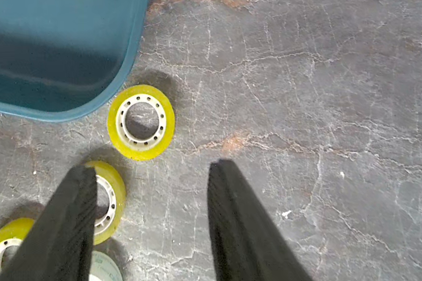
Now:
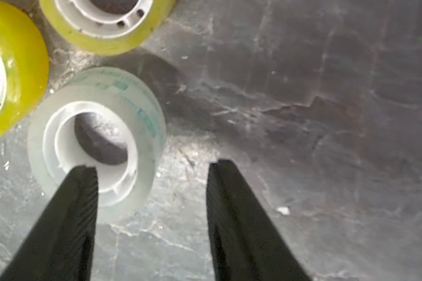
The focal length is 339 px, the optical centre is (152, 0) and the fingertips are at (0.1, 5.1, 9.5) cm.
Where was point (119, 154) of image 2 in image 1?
out of view
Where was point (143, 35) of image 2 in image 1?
[111, 231]
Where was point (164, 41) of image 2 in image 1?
[120, 231]
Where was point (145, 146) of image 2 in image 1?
out of view
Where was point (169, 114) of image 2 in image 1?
[125, 275]
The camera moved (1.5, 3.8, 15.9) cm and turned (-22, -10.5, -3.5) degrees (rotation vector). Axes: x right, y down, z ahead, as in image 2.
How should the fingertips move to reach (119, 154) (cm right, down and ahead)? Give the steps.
In image 1: out of view, so can't triangulate
Depth ~ 13.3 cm
Right of the camera ~ -1.3 cm
Down from the camera ~ 5.6 cm
From the fingertips = (right, down, depth) - fingertips = (-1.3, 5.6, 13.3) - (0.1, 5.1, 9.5) = (-1.4, 0.5, 3.8) cm
If I closed now, would that point be between the fingertips? no
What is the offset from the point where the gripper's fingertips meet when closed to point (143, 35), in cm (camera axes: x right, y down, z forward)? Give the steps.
In image 1: (111, 231)
Lens distortion: small, but non-square pixels can throw off triangulation
Depth ~ 10.6 cm
Right of the camera = (x - centre x) * depth / focal length = (143 - 152) * 10.6 / 339 = -0.3 cm
Down from the camera = (y - centre y) * depth / focal length = (35 - 0) * 10.6 / 339 = 1.1 cm
From the fingertips = (right, down, depth) - fingertips = (-0.3, 1.1, 10.6) - (0.1, 5.1, 9.5) = (-0.4, -4.0, 1.1) cm
If I closed now, would that point be between the fingertips? no
